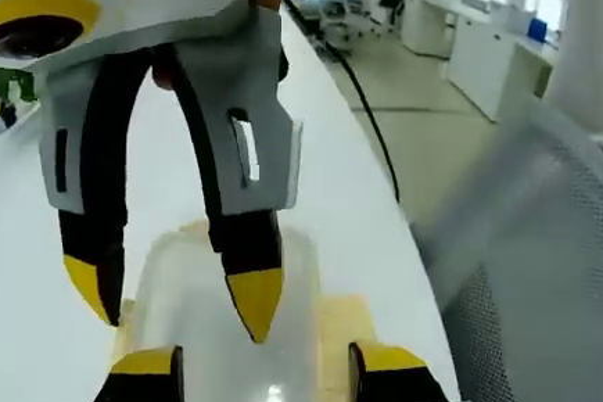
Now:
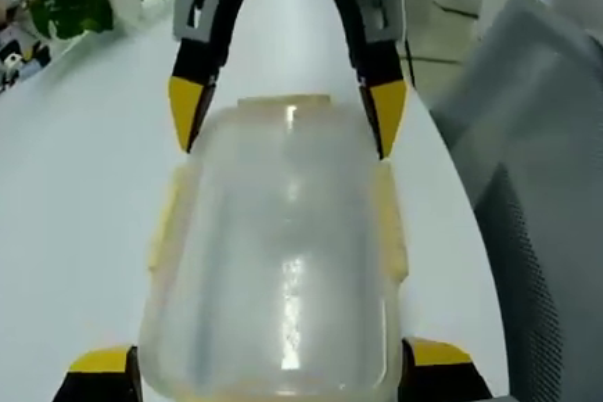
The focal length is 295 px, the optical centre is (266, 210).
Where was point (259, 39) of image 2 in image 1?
hidden
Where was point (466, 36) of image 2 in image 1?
[436, 78]
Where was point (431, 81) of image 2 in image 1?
[401, 138]
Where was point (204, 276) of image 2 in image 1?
out of view
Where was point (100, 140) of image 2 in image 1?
[55, 253]
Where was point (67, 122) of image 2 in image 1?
[24, 216]
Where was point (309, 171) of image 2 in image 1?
[274, 329]
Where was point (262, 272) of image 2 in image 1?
out of view
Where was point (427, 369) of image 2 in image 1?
on the gripper
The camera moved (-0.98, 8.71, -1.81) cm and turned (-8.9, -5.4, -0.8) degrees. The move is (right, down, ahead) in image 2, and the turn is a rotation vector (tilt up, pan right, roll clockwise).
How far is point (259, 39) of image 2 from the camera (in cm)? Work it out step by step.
Match in image 1: hidden, so can't triangulate
Depth by eye: about 40.4 cm
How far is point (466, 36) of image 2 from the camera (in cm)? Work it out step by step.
Match in image 1: (436, 78)
Lens distortion: too large to triangulate
Depth by eye: about 197.9 cm
